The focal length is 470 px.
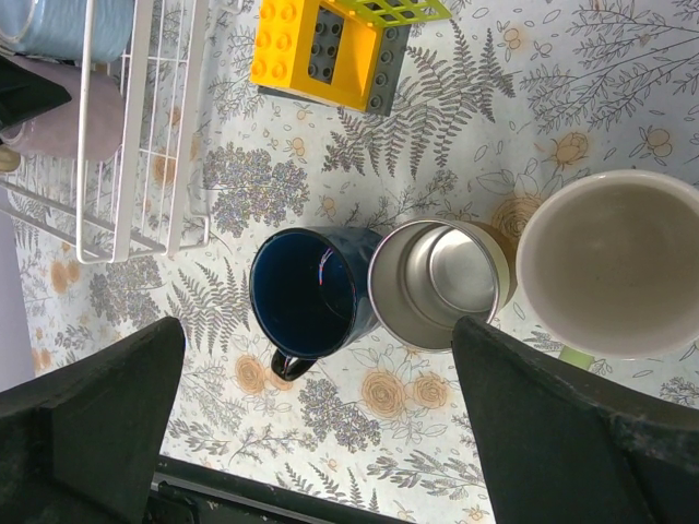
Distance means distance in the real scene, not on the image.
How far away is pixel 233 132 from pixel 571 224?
1.040ft

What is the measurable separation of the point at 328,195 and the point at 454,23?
156 mm

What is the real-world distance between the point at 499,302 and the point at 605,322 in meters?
0.051

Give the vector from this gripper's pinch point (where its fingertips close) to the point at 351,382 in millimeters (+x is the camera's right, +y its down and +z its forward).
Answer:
(11, 83, 256)

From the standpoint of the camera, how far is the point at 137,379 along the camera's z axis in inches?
4.25

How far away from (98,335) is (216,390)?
0.220 meters

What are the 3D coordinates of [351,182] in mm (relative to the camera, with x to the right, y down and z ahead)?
(1, -64, 384)

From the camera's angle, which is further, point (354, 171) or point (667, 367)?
point (354, 171)

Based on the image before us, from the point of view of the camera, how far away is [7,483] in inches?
2.49

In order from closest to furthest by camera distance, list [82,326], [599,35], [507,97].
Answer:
[599,35]
[507,97]
[82,326]

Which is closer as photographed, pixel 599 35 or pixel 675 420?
pixel 675 420

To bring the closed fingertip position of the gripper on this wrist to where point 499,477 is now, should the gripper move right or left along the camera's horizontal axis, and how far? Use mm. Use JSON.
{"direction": "right", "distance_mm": 46}

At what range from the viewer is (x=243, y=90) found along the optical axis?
430 millimetres

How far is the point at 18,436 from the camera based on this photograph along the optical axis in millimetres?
65

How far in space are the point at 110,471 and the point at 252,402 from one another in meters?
0.388

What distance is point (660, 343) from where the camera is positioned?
20.3cm

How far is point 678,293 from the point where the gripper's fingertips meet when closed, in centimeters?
16.4

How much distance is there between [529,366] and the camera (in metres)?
0.100

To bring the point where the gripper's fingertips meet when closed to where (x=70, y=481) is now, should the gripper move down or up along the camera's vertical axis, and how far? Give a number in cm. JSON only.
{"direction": "down", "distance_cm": 1.9}

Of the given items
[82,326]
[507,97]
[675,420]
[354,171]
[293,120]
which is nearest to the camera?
[675,420]

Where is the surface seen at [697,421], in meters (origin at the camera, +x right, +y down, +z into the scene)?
(0.049, 0.023, 0.070)

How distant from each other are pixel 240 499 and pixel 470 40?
0.487 metres

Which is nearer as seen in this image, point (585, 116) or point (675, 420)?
point (675, 420)

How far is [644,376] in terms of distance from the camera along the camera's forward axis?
0.970 ft

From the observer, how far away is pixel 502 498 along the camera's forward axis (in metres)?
0.111

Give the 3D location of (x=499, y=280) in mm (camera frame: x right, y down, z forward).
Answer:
(78, 9, 252)

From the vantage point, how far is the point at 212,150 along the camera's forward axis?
0.459 m
